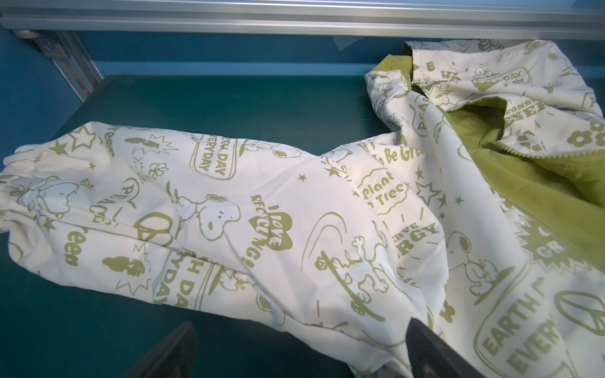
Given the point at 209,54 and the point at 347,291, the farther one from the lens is the point at 209,54.
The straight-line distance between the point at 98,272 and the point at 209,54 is 33 centimetres.
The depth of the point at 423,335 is 8 centimetres.
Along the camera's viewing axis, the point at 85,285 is 13 centimetres out.
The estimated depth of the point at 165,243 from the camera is 14 centimetres.
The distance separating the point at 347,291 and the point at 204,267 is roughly 9 centimetres.
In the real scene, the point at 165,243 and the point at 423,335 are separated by 15 centimetres, point to point.
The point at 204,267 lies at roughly 13 centimetres from the camera.
